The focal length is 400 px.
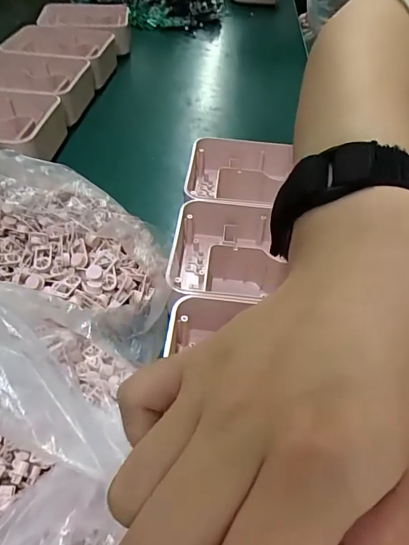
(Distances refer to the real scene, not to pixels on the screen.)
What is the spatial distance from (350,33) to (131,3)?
63.7 cm

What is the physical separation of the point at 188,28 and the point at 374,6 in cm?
55.0

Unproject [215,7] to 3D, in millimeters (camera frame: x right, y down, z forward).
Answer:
(20, -482, 721)

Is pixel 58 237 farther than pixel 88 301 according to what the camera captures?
Yes

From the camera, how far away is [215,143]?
0.386 metres

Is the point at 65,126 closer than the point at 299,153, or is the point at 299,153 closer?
the point at 299,153

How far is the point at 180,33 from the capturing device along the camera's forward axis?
2.157 feet

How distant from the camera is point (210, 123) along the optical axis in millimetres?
483

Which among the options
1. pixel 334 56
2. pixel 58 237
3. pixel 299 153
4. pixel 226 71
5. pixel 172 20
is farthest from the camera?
pixel 172 20

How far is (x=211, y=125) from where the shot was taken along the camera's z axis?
18.95 inches

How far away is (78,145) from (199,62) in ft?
0.810

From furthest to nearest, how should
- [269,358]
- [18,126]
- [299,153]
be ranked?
[18,126]
[299,153]
[269,358]

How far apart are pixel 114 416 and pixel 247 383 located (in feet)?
0.372

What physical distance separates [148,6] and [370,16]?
60.5 cm

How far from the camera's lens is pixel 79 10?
57.5 centimetres

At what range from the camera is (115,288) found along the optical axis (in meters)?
0.280

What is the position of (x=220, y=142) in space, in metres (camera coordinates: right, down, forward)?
(0.015, -0.126, 0.385)

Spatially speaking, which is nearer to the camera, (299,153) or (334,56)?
(334,56)

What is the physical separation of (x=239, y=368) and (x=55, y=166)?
25.5cm

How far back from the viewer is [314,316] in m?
0.118

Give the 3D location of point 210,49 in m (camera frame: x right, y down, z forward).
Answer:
(0.009, -0.355, 0.633)

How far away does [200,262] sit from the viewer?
32.4 cm

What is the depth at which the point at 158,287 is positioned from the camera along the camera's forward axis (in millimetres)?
301
